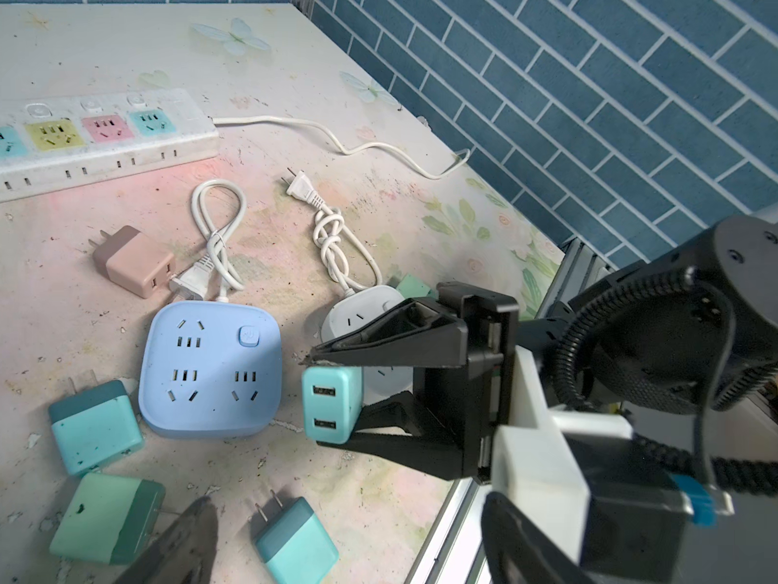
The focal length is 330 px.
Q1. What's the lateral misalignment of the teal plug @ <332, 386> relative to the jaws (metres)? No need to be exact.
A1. Left: 0.01 m.

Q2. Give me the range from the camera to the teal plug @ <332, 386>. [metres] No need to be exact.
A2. 0.18 m.

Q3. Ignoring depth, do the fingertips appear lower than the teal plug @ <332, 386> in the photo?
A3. Yes.

